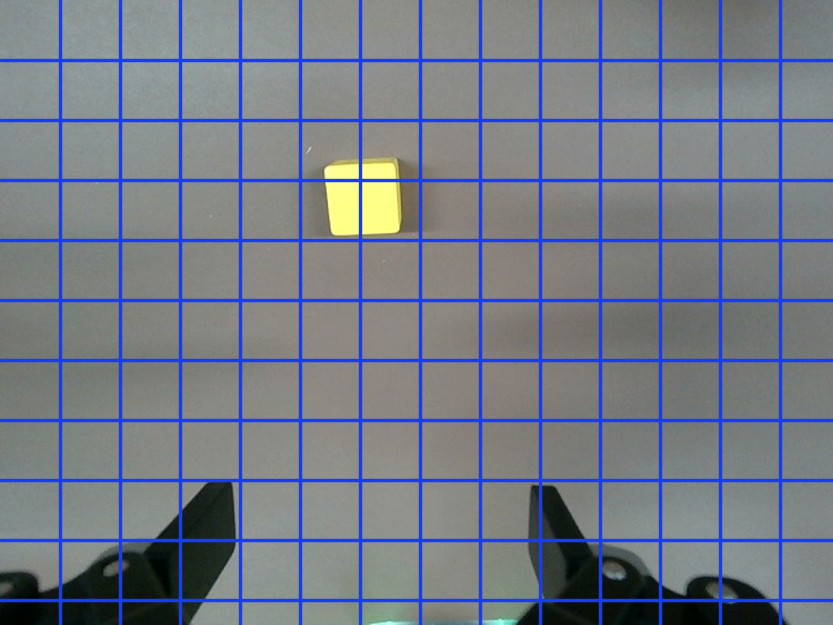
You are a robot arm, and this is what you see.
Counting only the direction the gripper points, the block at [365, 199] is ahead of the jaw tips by 20.6 cm.
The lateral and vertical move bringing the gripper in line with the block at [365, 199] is 2.6 cm left and 11.7 cm up.
